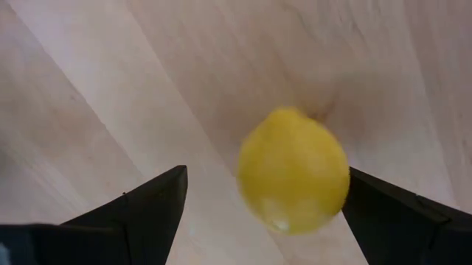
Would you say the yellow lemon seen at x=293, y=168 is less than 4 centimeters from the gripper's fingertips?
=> Yes
